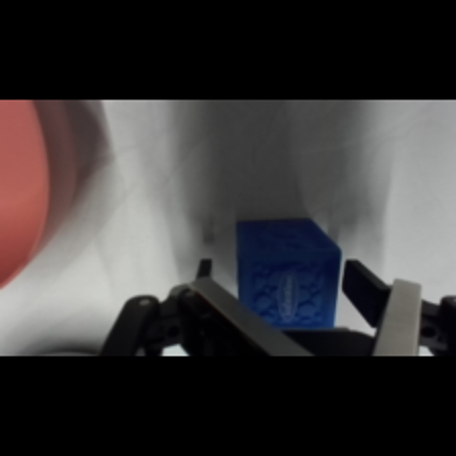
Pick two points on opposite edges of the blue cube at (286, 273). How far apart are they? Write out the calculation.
True size ≈ 5.2 cm
Endpoints: (239, 273), (338, 273)
Apparent size = 338 - 239 = 99 px
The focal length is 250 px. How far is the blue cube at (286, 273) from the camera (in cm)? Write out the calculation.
Depth = focal length × true size / apparent size = 250 × 5.2 / 99 = 13.1 cm
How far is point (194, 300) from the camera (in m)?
0.103
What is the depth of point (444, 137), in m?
0.147
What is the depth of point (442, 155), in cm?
15.0
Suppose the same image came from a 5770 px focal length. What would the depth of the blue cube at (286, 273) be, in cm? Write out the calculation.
Depth = focal length × true size / apparent size = 5770 × 5.2 / 99 = 303.1 cm
